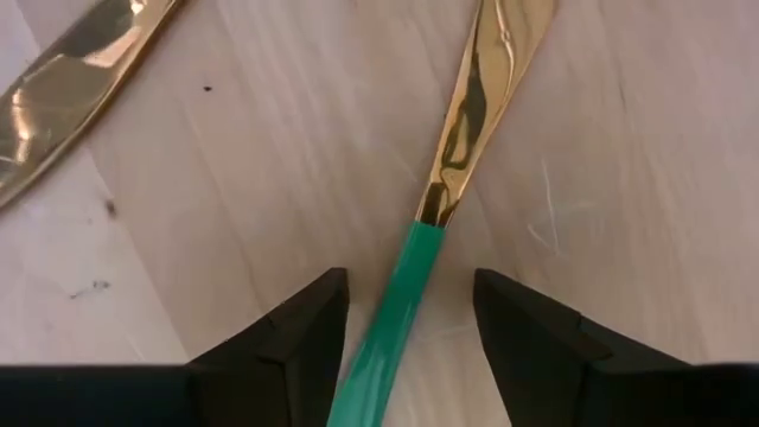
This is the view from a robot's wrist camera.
What's the depth to the gold blade at (53, 101)? (Unit: inches) A rough figure will do. -> 3 inches
Is the green handle at (359, 403) left or right of the robot hand? -> left
right of the claw: the gold blade at (53, 101)? -> no
In the camera's picture, would you move the gripper up or down to point at the green handle at (359, 403)? -> down
The gold blade at (53, 101) - up or down from the gripper axis in the wrist image? -> up
